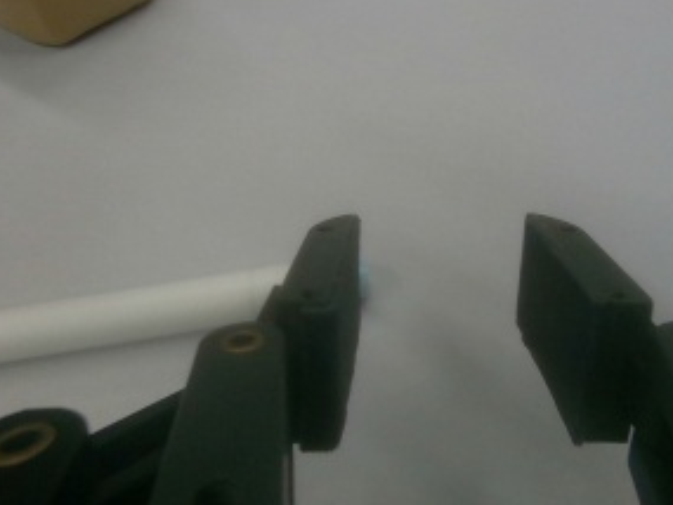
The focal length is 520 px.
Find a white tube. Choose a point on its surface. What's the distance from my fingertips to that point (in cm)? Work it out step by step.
Where the fingertips would meet: at (436, 251), depth ≈ 11.2 cm
White tube: at (1, 336), depth ≈ 12.7 cm
Forward = object depth - fingertip depth = 12.7 - 11.2 = 1.5 cm
Right of the fingertips ≈ -10.7 cm
Down from the fingertips ≈ 2.2 cm
Distance = √(forward² + right² + down²) = √(1.5² + (-10.7)² + 2.2²) = 11.0 cm
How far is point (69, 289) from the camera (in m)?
0.138
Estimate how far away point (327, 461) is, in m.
0.115
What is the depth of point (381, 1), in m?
0.215
